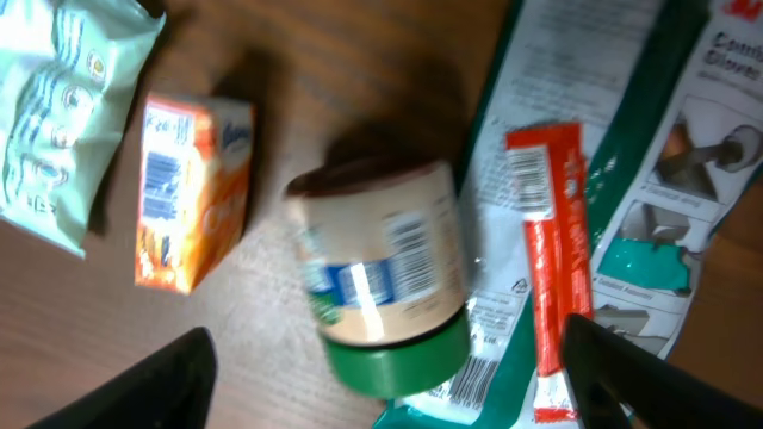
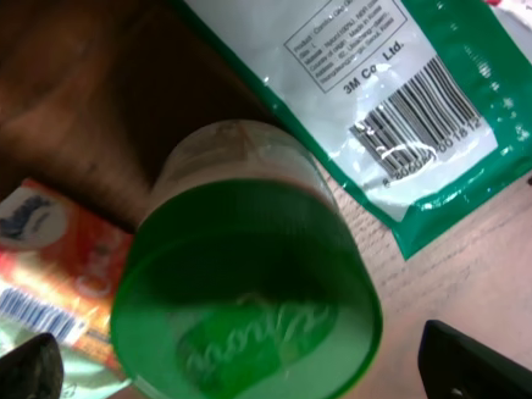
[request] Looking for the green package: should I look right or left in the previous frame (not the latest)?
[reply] left
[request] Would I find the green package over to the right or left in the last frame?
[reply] right
